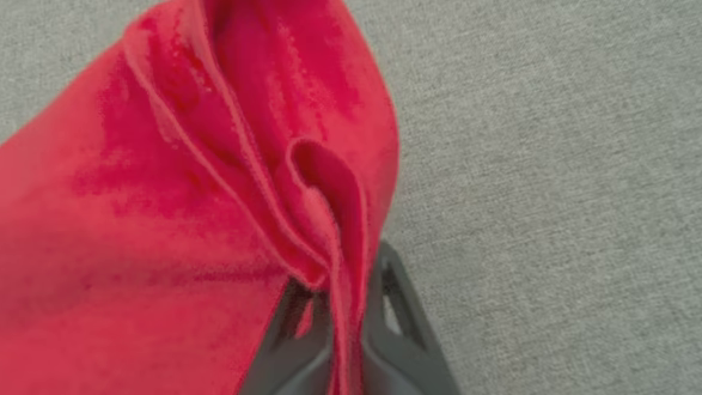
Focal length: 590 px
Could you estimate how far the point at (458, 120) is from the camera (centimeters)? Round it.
19 centimeters.

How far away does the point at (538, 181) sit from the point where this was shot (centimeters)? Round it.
18 centimeters.

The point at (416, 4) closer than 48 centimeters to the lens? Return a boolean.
True

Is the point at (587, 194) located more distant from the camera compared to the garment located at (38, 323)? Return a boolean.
True

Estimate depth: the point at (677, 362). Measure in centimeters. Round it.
15 centimeters.

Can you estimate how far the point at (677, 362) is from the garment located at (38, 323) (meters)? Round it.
0.16 meters.

